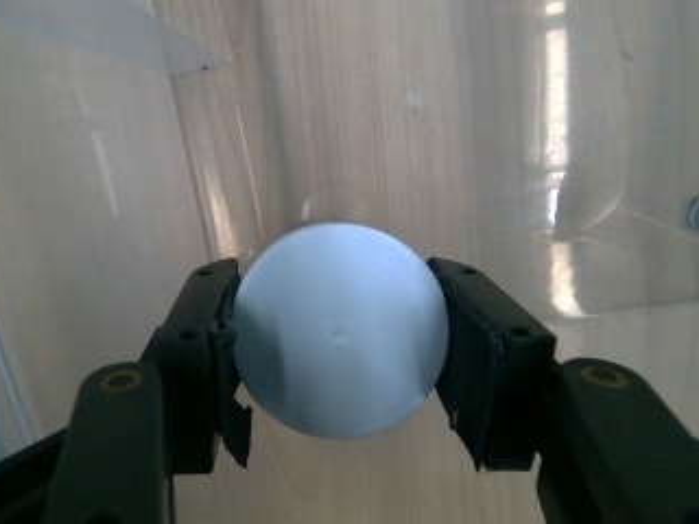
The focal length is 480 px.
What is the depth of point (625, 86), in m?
0.128
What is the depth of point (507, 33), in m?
0.126
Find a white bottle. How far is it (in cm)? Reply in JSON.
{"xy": [337, 352], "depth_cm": 8.1}
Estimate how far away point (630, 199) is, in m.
0.136
